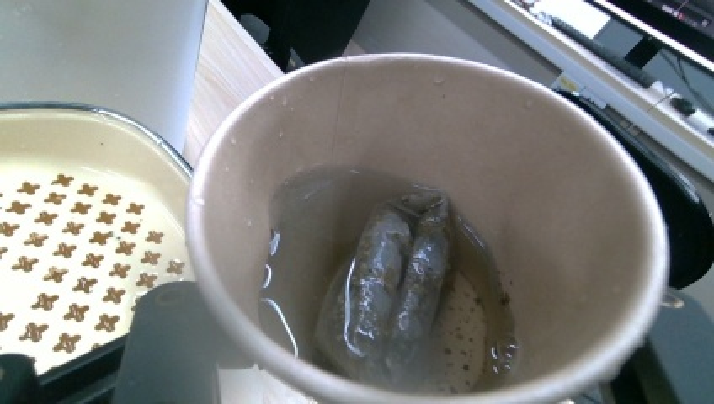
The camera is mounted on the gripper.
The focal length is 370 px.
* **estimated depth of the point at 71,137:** 16.7 cm.
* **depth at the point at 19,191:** 15.6 cm.
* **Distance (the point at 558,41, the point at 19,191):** 141.8 cm.
